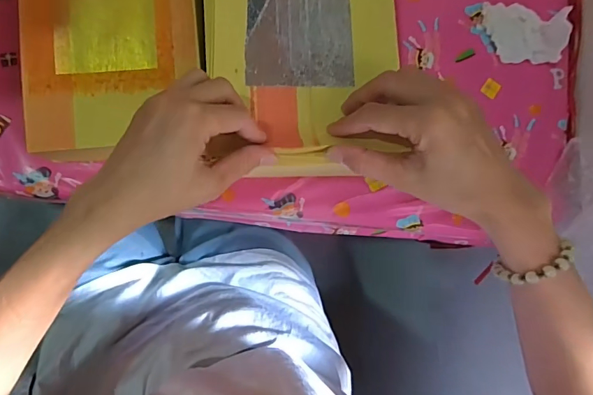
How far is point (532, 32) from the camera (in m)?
0.477
